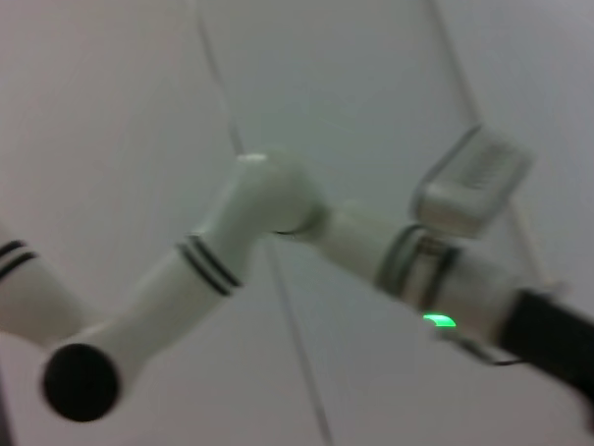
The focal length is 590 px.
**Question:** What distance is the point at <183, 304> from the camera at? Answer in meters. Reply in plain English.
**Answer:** The distance between the lens and the point at <183, 304> is 0.48m.

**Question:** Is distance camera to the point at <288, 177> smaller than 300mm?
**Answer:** No.

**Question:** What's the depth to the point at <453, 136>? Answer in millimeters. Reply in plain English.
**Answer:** The point at <453, 136> has a depth from the camera of 898mm.

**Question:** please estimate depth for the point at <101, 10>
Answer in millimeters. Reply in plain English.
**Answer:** The camera is separated from the point at <101, 10> by 886mm.

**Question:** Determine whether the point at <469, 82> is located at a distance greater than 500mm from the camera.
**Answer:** Yes.

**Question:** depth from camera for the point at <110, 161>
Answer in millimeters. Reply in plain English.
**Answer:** The point at <110, 161> appears at a camera distance of 856mm.

